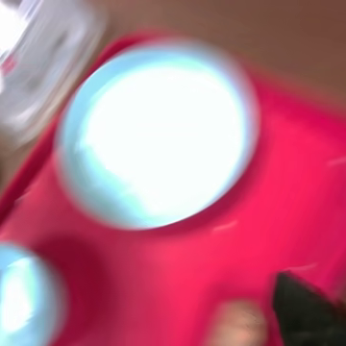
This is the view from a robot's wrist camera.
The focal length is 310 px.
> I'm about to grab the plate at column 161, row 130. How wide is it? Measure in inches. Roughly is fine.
8 inches wide.
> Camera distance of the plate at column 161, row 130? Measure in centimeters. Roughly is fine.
Maybe 32 centimeters.
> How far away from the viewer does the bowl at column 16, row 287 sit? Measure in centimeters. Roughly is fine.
Somewhere near 32 centimeters.
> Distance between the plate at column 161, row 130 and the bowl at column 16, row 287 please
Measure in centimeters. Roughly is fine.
Roughly 22 centimeters.
